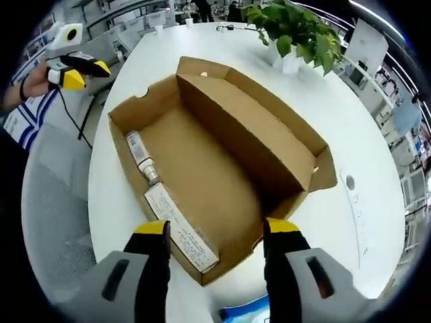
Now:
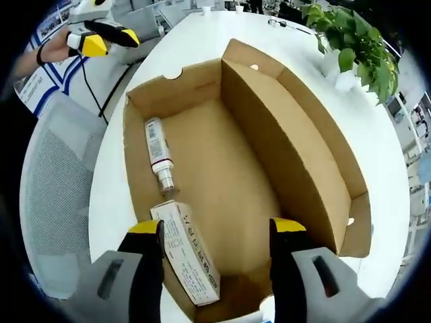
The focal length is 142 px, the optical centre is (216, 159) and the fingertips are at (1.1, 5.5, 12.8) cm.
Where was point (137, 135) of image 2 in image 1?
[123, 144]
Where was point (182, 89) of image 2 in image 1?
[152, 103]
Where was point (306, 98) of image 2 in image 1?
[253, 89]
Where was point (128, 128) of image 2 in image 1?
[116, 138]
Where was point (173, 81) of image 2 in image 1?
[143, 98]
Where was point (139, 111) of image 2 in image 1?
[119, 128]
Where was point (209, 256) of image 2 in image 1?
[201, 231]
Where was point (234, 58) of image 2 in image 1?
[185, 71]
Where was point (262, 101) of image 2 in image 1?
[214, 100]
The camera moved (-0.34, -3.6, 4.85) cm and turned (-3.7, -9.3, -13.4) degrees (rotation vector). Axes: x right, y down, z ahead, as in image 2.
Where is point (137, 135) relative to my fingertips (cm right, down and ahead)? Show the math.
In image 1: (123, 144)
Lens distortion: too large to triangulate
Estimated depth ~ 16.7 cm
Right of the camera ~ -10.5 cm
Down from the camera ~ -3.2 cm
Offset = (right, down, depth) - fingertips = (-10.5, -3.2, 16.7) - (1.1, 5.5, 12.8) = (-11.6, -8.7, 3.9) cm
Between the fingers? no
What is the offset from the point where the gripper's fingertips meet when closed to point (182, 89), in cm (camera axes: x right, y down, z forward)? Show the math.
In image 1: (152, 103)
Lens distortion: too large to triangulate
Estimated depth ~ 19.6 cm
Right of the camera ~ -5.1 cm
Down from the camera ~ -10.8 cm
Offset = (right, down, depth) - fingertips = (-5.1, -10.8, 19.6) - (1.1, 5.5, 12.8) = (-6.2, -16.3, 6.8) cm
Between the fingers? no
